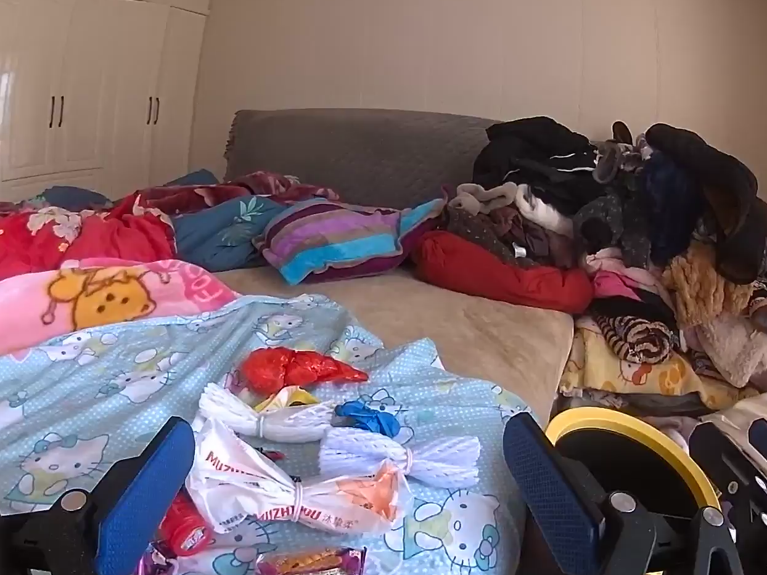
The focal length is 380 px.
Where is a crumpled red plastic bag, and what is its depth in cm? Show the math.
Pixel: (301, 365)
Opposite edges: (237, 376), (340, 361)
Size in the image = √((340 − 237)² + (376 − 361)²) = 104 px
Physical size ≈ 12.5 cm
Distance from the camera = focal length × physical size ÷ size in the image = 380 × 12.5 ÷ 104 = 45.7 cm
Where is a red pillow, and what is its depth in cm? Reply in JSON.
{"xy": [505, 273], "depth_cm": 92.4}
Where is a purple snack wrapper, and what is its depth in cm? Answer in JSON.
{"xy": [311, 569], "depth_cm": 21.2}
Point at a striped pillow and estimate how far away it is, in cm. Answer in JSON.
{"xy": [340, 238], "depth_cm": 91.3}
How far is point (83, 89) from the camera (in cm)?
180.0
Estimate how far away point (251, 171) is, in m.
2.12
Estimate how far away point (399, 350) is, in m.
0.52
